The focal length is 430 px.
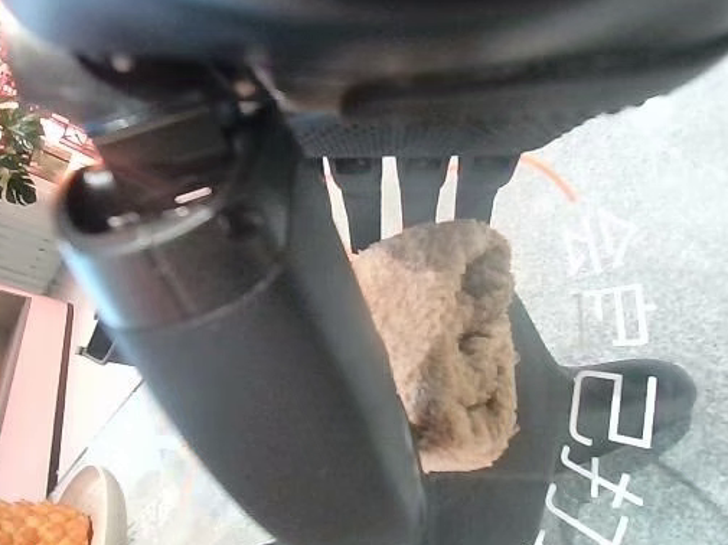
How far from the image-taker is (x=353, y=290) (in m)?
0.069

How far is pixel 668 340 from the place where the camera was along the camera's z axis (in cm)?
12.7

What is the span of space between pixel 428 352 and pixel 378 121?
7.0cm

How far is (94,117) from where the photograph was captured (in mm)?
51

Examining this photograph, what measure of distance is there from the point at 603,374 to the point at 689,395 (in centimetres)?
2.3

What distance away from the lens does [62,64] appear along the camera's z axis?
48mm

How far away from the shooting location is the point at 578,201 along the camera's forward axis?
166mm

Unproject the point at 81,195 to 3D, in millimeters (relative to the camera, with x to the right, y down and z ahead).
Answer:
(-35, -10, 55)

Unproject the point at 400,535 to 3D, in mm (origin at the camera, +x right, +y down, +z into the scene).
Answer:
(8, 54, 89)

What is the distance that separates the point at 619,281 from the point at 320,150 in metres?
0.119

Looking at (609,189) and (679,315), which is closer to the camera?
(679,315)

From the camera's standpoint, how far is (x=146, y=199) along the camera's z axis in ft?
0.182

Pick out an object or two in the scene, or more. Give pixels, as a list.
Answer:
- cloth [447,336]

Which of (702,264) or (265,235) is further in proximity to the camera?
(702,264)

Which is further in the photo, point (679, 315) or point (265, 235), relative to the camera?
point (679, 315)

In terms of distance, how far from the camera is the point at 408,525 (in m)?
0.089

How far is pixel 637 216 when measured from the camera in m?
0.146

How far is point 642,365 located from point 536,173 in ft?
0.302
